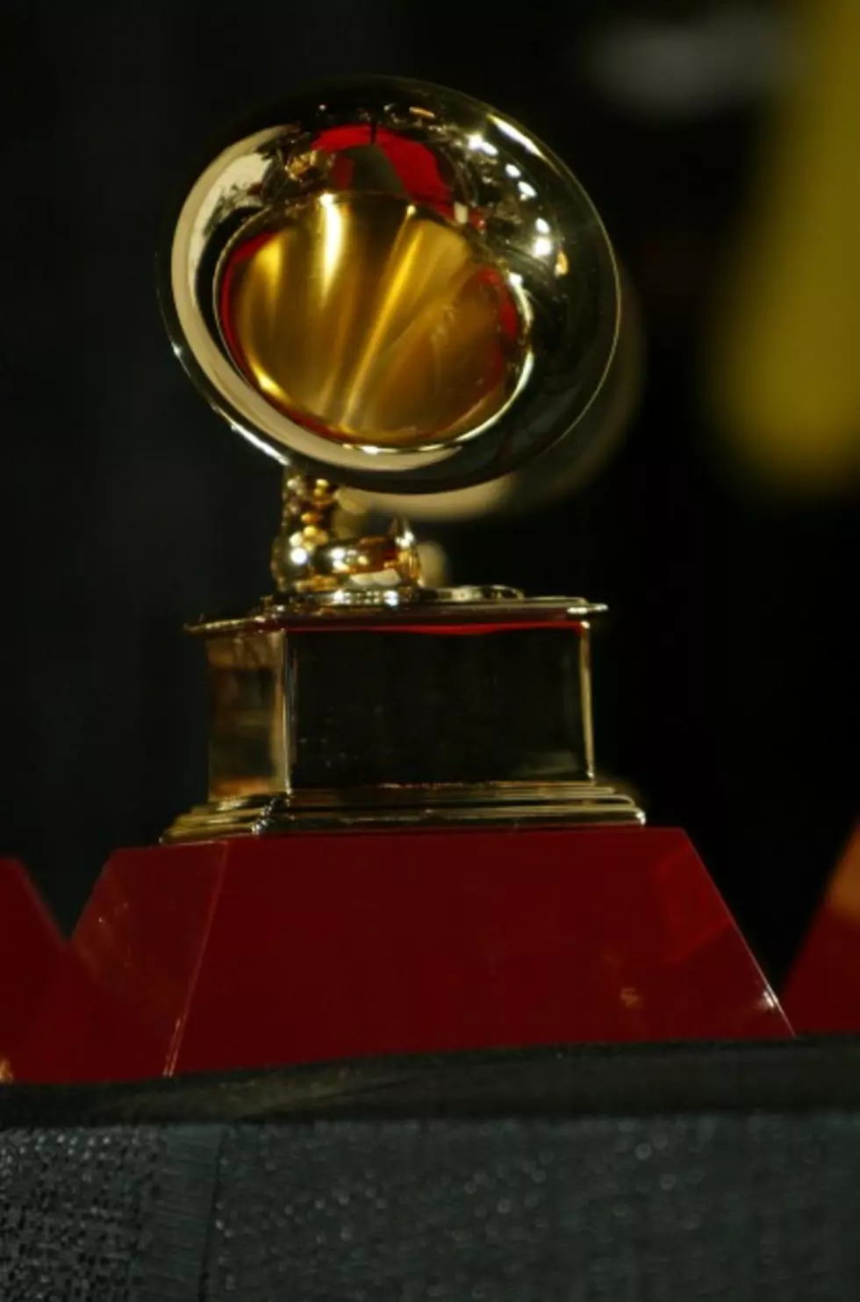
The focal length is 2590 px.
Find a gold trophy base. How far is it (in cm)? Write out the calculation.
Pixel: (408, 811)
Edge pixels: (169, 827), (634, 804)
Apparent size = sqrt((634 - 169)^2 + (827 - 804)^2) = 466 px
Actual size ≈ 14.2 cm
Distance = focal length * actual size / apparent size = 2590 * 14.2 / 466 = 78.9 cm
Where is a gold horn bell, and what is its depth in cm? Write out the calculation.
Pixel: (389, 297)
Edge pixels: (182, 207), (599, 387)
Apparent size = sqrt((599 - 182)^2 + (387 - 207)^2) = 454 px
Actual size ≈ 14.5 cm
Distance = focal length * actual size / apparent size = 2590 * 14.5 / 454 = 82.7 cm
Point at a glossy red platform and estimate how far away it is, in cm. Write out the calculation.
Pixel: (394, 954)
Edge pixels: (60, 974), (738, 933)
Apparent size = sqrt((738 - 60)^2 + (974 - 933)^2) = 679 px
Actual size ≈ 19.6 cm
Distance = focal length * actual size / apparent size = 2590 * 19.6 / 679 = 74.8 cm
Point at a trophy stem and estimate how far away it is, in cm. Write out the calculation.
Pixel: (333, 551)
Edge pixels: (280, 524), (419, 581)
Apparent size = sqrt((419 - 280)^2 + (581 - 524)^2) = 150 px
Actual size ≈ 4.9 cm
Distance = focal length * actual size / apparent size = 2590 * 4.9 / 150 = 84.6 cm
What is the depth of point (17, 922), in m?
0.88
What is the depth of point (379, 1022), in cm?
72.7
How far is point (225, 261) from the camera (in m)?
0.82
